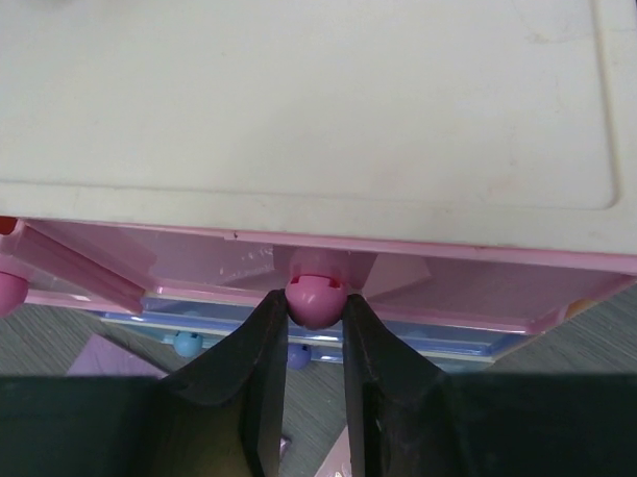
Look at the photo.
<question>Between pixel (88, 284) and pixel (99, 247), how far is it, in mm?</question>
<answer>about 24 millimetres</answer>
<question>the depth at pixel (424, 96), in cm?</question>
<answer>about 11.2 centimetres</answer>
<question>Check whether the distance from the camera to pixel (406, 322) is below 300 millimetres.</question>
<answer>yep</answer>
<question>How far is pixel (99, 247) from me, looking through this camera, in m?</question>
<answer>about 0.128 metres</answer>
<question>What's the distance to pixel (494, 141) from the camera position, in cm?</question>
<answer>about 10.5 centimetres</answer>
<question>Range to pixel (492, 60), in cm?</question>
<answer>about 11.3 centimetres</answer>
